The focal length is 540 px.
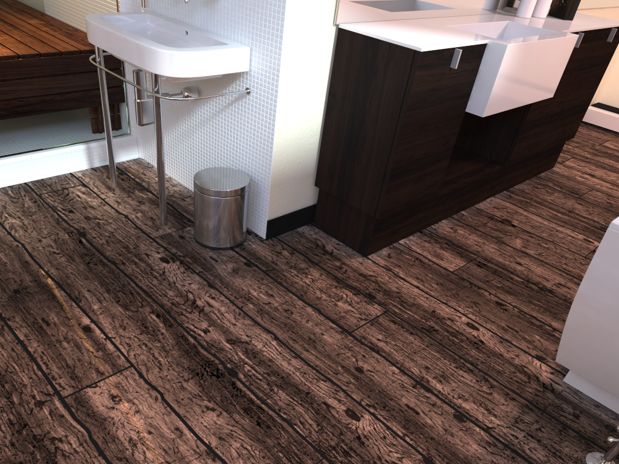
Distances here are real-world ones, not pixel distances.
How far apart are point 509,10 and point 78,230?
2.28 m

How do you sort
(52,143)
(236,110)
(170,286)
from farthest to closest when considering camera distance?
(52,143)
(236,110)
(170,286)

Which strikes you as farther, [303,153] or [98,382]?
[303,153]

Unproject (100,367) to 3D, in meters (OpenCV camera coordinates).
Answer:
(-0.62, 0.34, 1.59)

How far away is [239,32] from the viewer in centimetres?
193

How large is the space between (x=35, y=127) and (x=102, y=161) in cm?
35

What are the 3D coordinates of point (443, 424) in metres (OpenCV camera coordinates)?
(0.39, 0.50, 1.56)

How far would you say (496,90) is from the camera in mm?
2040

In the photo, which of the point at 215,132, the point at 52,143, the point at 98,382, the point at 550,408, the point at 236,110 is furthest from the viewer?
the point at 52,143

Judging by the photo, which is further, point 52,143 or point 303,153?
point 52,143

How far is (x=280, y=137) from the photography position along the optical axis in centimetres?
202

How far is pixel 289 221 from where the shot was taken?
231 cm

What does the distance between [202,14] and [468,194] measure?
1478 millimetres

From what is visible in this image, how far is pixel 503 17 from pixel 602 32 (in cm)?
58

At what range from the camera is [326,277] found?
210 cm

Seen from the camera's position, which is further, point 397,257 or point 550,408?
point 397,257

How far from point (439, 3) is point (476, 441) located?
1.75 m

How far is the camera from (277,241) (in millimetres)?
2274

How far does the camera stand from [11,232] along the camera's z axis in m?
2.12

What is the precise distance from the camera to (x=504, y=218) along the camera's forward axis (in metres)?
2.69

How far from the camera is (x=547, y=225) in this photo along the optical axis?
2677 mm

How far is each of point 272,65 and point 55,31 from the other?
3.50 ft

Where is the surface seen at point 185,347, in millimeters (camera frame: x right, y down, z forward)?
(-392, 299, 1699)
